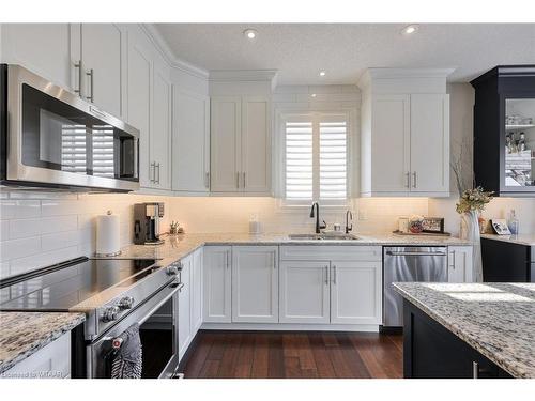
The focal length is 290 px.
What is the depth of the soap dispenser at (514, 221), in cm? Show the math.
Opposite edges: (512, 208), (514, 235)
True size ≈ 28.3 cm
Size in the image = √((514 − 512)² + (235 − 208)²) = 27 px
Depth = focal length × true size / size in the image = 290 × 28.3 / 27 = 304.0 cm
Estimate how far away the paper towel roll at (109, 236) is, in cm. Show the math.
Opposite edges: (107, 210), (109, 256)
True size ≈ 31.9 cm
Size in the image = √((109 − 107)² + (256 − 210)²) = 46 px
Depth = focal length × true size / size in the image = 290 × 31.9 / 46 = 201.1 cm
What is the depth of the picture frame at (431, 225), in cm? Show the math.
Opposite edges: (422, 225), (444, 225)
True size ≈ 23.6 cm
Size in the image = 444 − 422 = 22 px
Depth = focal length × true size / size in the image = 290 × 23.6 / 22 = 311.1 cm
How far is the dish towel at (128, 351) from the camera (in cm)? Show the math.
Opposite edges: (135, 323), (133, 378)
True size ≈ 21.7 cm
Size in the image = √((135 − 133)² + (378 − 323)²) = 55 px
Depth = focal length × true size / size in the image = 290 × 21.7 / 55 = 114.4 cm
